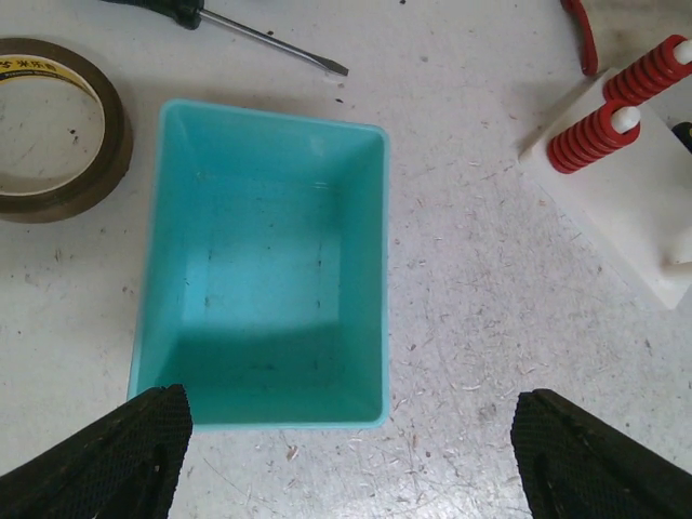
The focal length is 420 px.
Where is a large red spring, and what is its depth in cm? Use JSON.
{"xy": [656, 70], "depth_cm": 29.3}
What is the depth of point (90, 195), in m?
0.228
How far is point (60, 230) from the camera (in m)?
0.233
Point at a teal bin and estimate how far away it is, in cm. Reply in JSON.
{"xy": [263, 310], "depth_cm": 25.0}
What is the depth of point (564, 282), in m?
0.312
